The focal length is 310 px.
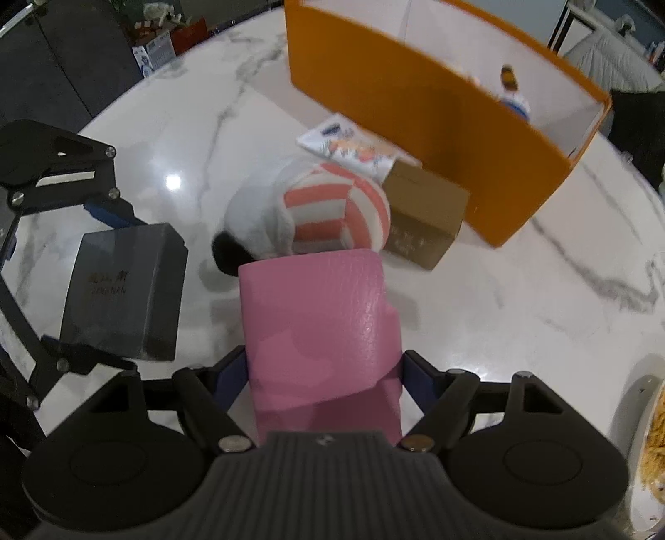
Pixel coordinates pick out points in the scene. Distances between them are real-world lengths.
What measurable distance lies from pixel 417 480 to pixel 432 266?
0.18 meters

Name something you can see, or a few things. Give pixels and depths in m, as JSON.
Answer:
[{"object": "pink case", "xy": [320, 327], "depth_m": 0.115}]

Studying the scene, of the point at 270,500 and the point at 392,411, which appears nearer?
the point at 270,500

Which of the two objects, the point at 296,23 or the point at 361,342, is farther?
the point at 296,23

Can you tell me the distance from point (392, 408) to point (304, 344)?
0.146ft

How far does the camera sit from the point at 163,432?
0.06 metres

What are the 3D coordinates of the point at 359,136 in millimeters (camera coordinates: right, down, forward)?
(24, -143, 276)

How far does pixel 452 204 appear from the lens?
0.606 ft

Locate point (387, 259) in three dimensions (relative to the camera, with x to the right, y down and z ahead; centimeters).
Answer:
(3.9, -1.8, 22.7)

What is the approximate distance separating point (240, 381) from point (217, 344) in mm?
113

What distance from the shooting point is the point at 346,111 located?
0.28m

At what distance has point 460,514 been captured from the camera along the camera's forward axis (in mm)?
36

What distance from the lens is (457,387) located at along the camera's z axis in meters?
0.08

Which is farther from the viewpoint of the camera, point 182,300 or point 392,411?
point 182,300

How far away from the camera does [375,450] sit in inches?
2.16

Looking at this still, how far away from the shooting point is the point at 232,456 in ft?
0.17

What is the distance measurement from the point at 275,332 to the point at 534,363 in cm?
18.0

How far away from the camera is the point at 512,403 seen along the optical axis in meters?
0.07
